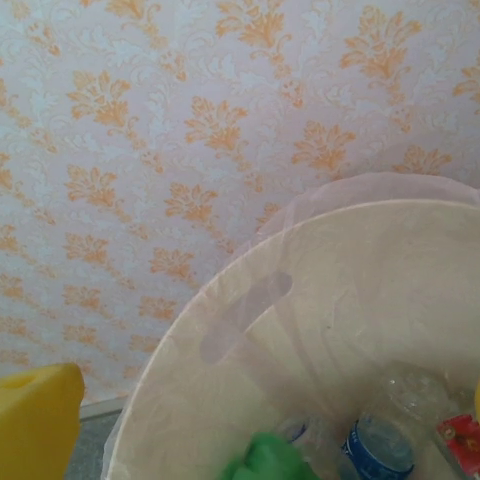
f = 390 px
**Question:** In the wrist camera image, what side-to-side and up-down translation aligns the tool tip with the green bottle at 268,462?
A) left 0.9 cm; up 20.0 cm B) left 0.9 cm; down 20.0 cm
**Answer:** B

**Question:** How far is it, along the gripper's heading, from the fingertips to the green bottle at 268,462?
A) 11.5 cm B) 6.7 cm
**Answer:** A

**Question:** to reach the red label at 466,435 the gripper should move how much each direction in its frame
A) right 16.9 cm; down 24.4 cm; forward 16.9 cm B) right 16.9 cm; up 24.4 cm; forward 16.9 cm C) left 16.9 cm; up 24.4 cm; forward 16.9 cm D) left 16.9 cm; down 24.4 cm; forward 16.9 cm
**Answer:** A

